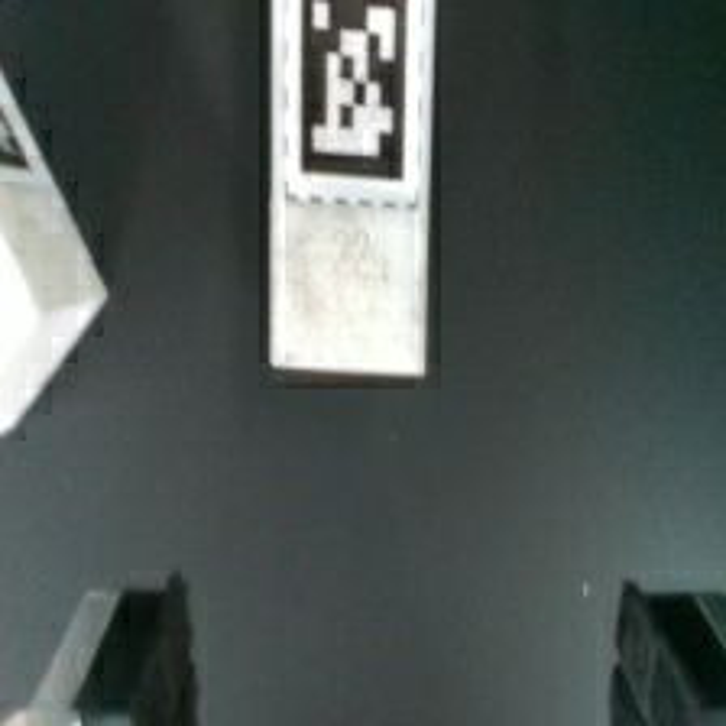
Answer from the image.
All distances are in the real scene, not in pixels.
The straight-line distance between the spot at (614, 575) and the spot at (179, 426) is 11.7 cm.
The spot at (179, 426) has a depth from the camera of 12.8 cm.
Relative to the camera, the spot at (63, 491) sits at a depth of 12.8 cm.
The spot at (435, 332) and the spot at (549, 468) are 3.7 cm apart.
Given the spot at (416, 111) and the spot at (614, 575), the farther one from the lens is the spot at (614, 575).
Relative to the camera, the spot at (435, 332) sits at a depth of 13.1 cm.
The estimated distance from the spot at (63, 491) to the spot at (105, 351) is 2.3 cm.
